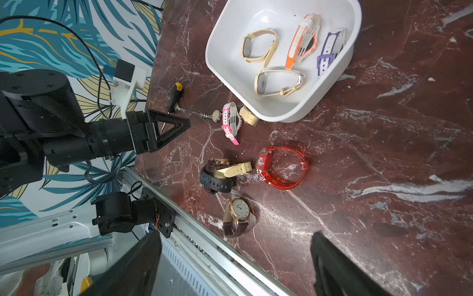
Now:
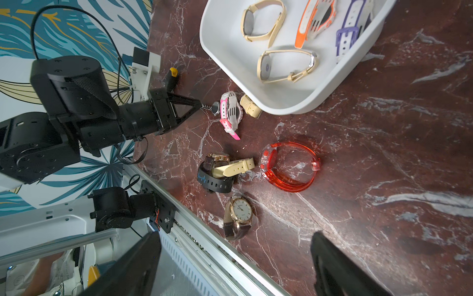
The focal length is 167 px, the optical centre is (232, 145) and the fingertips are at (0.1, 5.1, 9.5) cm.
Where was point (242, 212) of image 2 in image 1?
[240, 210]
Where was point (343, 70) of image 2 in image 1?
[322, 86]
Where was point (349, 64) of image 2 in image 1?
[327, 81]
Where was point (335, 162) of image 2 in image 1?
[320, 163]
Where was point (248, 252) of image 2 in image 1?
[245, 249]
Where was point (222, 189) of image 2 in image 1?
[223, 189]
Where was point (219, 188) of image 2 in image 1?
[220, 188]
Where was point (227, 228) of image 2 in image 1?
[226, 227]
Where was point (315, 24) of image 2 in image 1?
[302, 51]
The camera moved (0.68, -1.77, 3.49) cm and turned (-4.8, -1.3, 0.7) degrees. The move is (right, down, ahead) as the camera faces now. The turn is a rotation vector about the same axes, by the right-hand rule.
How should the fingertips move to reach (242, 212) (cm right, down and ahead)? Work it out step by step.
Same point in image 1: (240, 210)
Lens distortion: small
Without the rotation = (240, 210) rotated by (4.8, 1.3, -0.7) degrees = (244, 194)
Shift in y = 194 - 212 = -18 px
Pixels from centre = 194 - 145 = 49 px
Depth = (focal length × move down - pixels from centre × move ahead) / shift = (167 × (-1.77) - 49 × 3.49) / (-18) = (-295.59 - 171.01) / (-18) = -466.6 / (-18) = 25.9 cm
Right of the camera ≈ 1.6 cm
Down from the camera ≈ 9.7 cm
From the fingertips = (right, down, depth) - fingertips = (1.6, 9.7, 25.9) - (0.1, 5.1, 9.5) = (1.5, 4.6, 16.4) cm
Is that point where the fingertips would close? no
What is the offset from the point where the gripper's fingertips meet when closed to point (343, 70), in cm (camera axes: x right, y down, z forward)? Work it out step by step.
Same point in image 1: (322, 86)
Lens distortion: small
Without the rotation = (322, 86) rotated by (4.8, 1.3, -0.7) degrees = (329, 68)
Shift in x = 329 - 343 = -14 px
Pixels from centre = 329 - 232 = 97 px
Depth = (focal length × move right - pixels from centre × move ahead) / shift = (167 × 0.68 - 97 × 3.49) / (-14) = (113.56 - 338.53) / (-14) = -224.97 / (-14) = 16.1 cm
Right of the camera ≈ 10.8 cm
Down from the camera ≈ -6.8 cm
From the fingertips = (right, down, depth) - fingertips = (10.8, -6.8, 16.1) - (0.1, 5.1, 9.5) = (10.7, -11.9, 6.6) cm
Is that point where the fingertips would close? no
